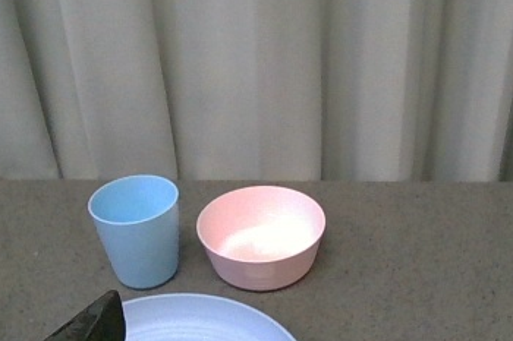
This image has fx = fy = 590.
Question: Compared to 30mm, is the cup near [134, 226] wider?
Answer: Yes.

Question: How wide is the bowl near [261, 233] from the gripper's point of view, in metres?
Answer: 0.12

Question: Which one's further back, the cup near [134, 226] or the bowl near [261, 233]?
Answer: bowl

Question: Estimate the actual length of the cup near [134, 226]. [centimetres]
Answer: 10

